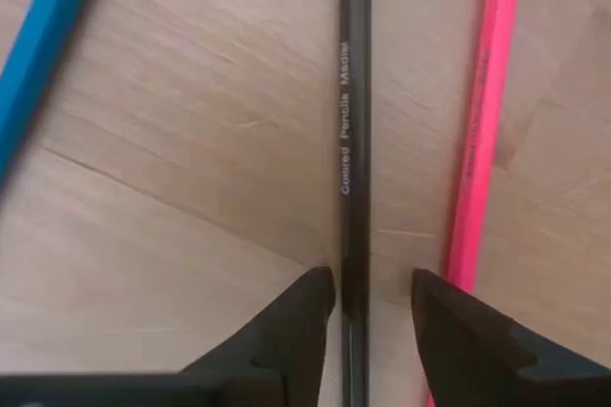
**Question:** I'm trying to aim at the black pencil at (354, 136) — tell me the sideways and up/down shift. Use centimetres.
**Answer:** 0.7 to the left and 4.2 up

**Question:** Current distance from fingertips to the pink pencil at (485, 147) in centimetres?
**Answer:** 4.6

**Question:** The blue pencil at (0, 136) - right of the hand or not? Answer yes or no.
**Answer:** No

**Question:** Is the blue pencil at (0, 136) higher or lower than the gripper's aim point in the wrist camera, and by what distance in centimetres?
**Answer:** 4.4 up

